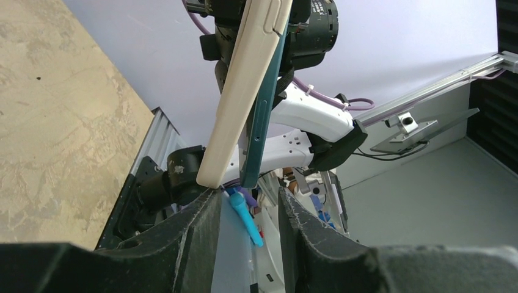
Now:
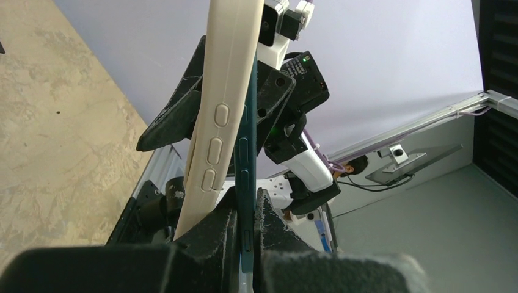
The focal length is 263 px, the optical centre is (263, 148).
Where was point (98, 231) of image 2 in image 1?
[95, 210]
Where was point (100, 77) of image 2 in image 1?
[85, 43]
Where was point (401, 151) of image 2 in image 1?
[410, 119]
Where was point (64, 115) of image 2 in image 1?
[46, 82]
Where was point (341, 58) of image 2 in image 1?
[350, 18]
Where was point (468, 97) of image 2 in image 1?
[481, 59]
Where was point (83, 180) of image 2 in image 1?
[74, 155]
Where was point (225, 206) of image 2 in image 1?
on the gripper
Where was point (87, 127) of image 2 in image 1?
[74, 96]
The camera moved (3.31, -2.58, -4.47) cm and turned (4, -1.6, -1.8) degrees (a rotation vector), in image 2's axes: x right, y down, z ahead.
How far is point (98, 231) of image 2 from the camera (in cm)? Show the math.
Same point in image 1: (95, 210)
Lens distortion: small
Corrected for the turn = (95, 210) rotated by (-4, 1.6, 1.8) degrees = (100, 223)
Disparity in y = 223 - 231 = -8 px, too small to triangulate
Estimated depth ≈ 43.8 cm
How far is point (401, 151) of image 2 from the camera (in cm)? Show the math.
Same point in image 1: (410, 119)
Lens distortion: small
Corrected for the turn = (410, 119) rotated by (-4, 1.6, 1.8) degrees = (420, 142)
Disparity in x = 420 - 401 = 19 px
Pixels from centre = 420 - 263 = 157 px
Depth = (focal length × move right - pixels from centre × move ahead) / disparity = (263 × 3.31 - 157 × (-4.47)) / 19 = (870.53 - (-701.79)) / 19 = 1572.32 / 19 = 82.8 cm
